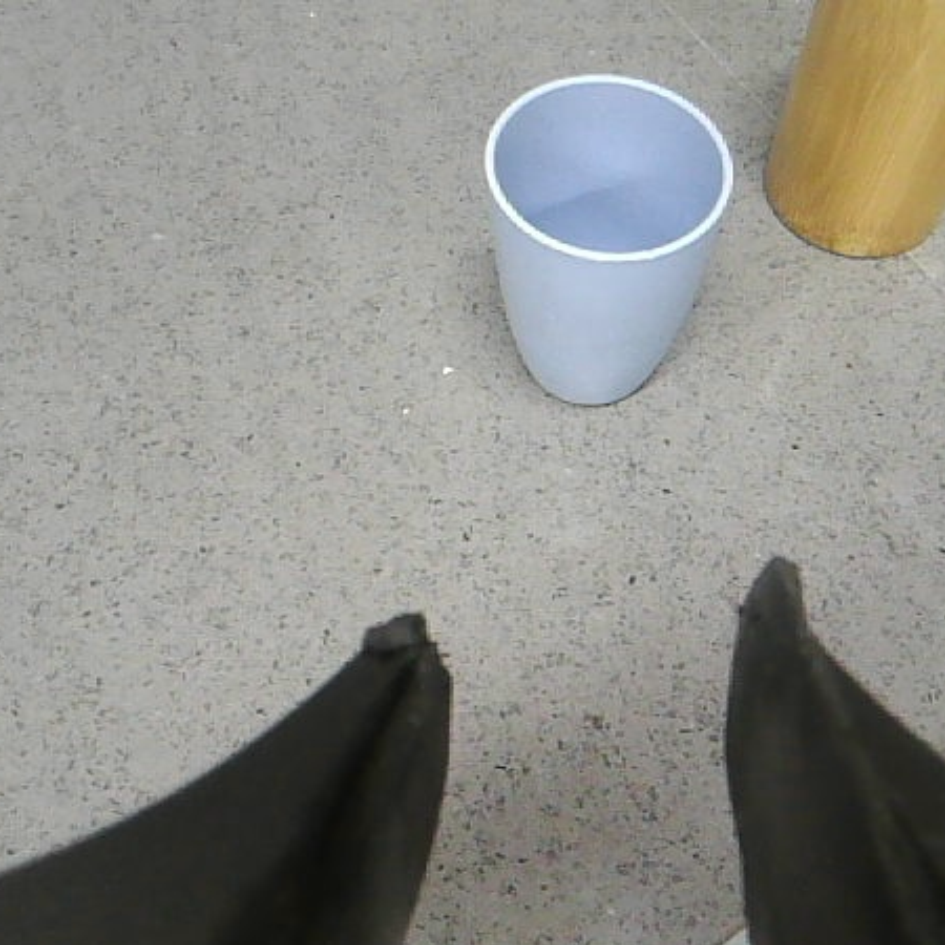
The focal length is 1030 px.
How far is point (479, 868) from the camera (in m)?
0.321
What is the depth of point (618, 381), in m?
0.385
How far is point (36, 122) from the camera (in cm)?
45.6
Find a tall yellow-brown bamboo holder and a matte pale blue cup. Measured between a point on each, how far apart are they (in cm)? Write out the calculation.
Tall yellow-brown bamboo holder: at (899, 82), depth ≈ 37.4 cm
Matte pale blue cup: at (612, 177), depth ≈ 37.4 cm
Gap in the image plane ≈ 10.9 cm
Depth gap = 37.4 − 37.4 = 0.0 cm
Total distance = √(gap in the image plane² + depth gap²) = √(10.9² + 0.0²) = 10.9 cm
